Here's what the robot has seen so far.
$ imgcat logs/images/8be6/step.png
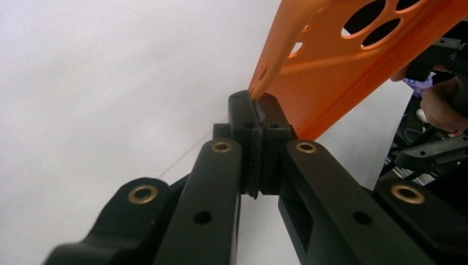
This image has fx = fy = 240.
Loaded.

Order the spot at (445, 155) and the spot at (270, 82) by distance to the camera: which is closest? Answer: The spot at (270, 82).
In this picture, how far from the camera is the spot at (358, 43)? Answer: 0.118 metres.
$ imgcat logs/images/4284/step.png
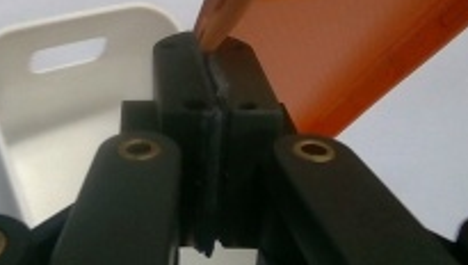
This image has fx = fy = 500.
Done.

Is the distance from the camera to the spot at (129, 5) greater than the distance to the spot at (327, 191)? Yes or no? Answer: Yes.
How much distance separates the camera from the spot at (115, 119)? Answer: 0.302 metres.
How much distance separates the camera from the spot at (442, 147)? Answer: 0.400 metres.
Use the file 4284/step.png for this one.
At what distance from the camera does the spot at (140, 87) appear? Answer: 0.299 metres.
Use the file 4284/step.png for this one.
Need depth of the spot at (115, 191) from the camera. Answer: 0.069 metres.
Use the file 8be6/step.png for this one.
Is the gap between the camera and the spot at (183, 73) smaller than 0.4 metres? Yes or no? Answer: Yes.
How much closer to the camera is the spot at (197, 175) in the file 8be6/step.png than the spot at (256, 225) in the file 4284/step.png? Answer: 0.026 metres.
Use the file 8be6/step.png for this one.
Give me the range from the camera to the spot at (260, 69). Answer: 0.104 metres.
